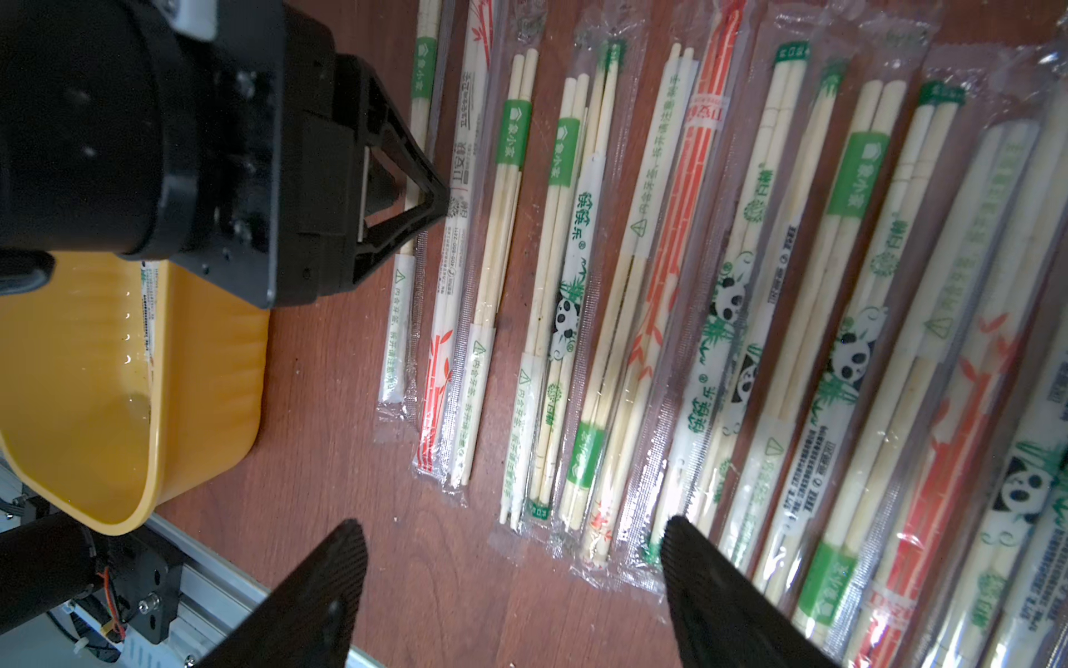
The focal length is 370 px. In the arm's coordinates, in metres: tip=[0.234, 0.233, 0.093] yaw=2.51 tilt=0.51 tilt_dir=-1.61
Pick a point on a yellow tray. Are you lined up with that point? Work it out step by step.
Yellow tray: at (109, 443)
Going straight down, the gripper lands at: (574, 444)
Error right in the image ≈ -0.307 m
Error up in the image ≈ -0.029 m
Image right, in the arm's axes = (cos(yaw), sin(yaw)) = (cos(2.51), sin(2.51)) = (-0.807, 0.590)
Image up, in the arm's axes = (-sin(yaw), cos(yaw)) = (-0.590, -0.807)
Move = error right × image right + error up × image up = -0.307 × (-0.807, 0.590) + (-0.029) × (-0.590, -0.807) = (0.265, -0.158) m
Target = tip + move = (0.234, 0.233) + (0.265, -0.158) = (0.499, 0.075) m
Length of the move = √(0.265² + (-0.158)²) = 0.309 m
Lined up (within 0.02 m)? 0.309 ≥ 0.02, so no
